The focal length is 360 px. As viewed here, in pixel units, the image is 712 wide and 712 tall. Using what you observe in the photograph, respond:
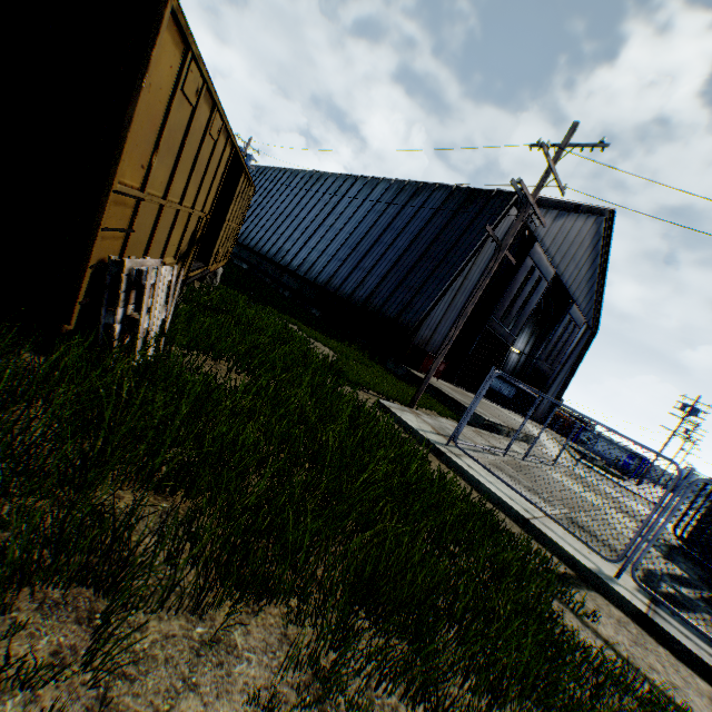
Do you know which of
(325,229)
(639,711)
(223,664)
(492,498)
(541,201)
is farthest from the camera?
(325,229)

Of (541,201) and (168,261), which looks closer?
(168,261)

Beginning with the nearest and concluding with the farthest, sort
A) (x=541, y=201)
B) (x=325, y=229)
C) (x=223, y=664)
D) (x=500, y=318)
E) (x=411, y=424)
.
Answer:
1. (x=223, y=664)
2. (x=411, y=424)
3. (x=541, y=201)
4. (x=500, y=318)
5. (x=325, y=229)

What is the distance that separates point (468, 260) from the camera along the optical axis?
19406mm

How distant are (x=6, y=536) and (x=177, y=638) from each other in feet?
3.61

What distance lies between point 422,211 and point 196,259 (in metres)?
16.3

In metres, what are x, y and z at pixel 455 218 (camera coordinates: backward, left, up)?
(-20.73, -5.80, 8.00)

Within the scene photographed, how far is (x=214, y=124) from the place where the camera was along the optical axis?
18.4 ft

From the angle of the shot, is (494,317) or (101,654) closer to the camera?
(101,654)

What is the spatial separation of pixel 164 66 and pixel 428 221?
20.2m

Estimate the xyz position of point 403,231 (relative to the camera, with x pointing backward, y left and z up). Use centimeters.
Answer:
(-2277, -302, 793)

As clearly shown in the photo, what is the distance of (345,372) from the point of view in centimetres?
1084

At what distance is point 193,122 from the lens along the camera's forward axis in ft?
15.3

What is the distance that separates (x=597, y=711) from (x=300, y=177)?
39.3m

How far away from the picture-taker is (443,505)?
4.70 meters

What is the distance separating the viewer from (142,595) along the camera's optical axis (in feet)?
6.36

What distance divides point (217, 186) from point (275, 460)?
266 inches

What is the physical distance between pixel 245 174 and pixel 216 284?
478 centimetres

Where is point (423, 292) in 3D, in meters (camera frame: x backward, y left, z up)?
(-19.41, -3.67, 3.49)

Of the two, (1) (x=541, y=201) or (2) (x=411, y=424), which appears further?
(1) (x=541, y=201)

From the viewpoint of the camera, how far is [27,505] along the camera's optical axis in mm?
2068

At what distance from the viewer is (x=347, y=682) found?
2.08 meters

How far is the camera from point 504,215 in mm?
19531
